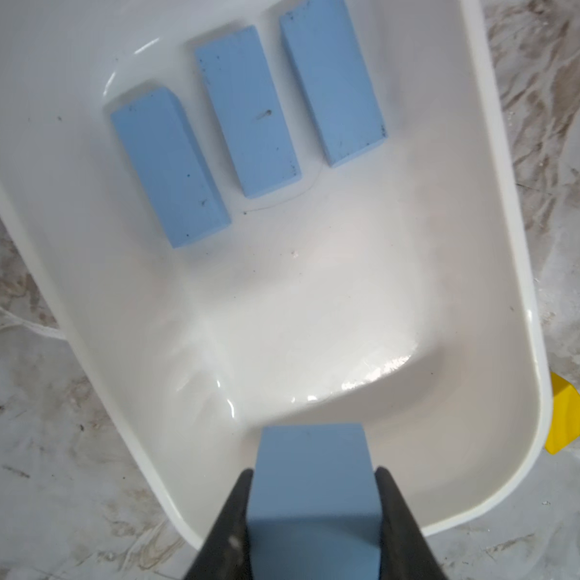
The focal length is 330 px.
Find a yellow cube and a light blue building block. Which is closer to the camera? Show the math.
Yellow cube: pixel (574, 419), depth ≈ 17.4 cm
Light blue building block: pixel (320, 41), depth ≈ 14.1 cm
Compare the depths: 14.1 < 17.4
Closer: light blue building block
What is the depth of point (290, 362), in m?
0.190
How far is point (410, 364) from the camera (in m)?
0.191
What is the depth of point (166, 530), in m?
0.219
